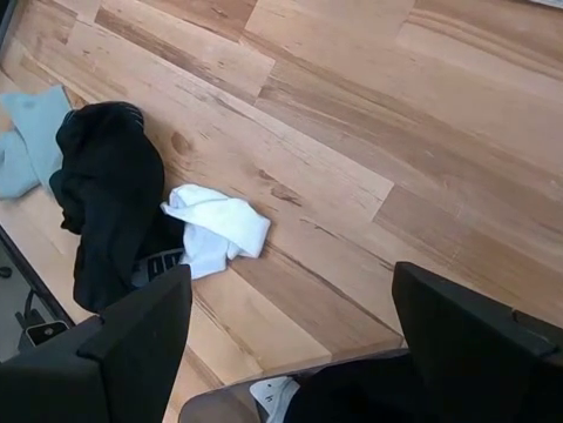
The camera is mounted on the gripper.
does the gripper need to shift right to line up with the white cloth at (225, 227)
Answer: no
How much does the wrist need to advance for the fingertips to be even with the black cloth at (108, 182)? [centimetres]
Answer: 25.8 centimetres in the pointing direction.
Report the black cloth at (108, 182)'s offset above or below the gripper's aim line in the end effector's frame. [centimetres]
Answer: The gripper's vertical error to the black cloth at (108, 182), expressed in its own frame, is 4.7 centimetres down.
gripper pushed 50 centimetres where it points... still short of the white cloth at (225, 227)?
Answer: no
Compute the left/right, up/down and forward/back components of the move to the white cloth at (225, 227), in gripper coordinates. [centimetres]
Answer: Move 4.3 centimetres to the left, 6.9 centimetres down and 20.1 centimetres forward.
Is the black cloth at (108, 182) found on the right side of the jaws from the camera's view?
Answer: no
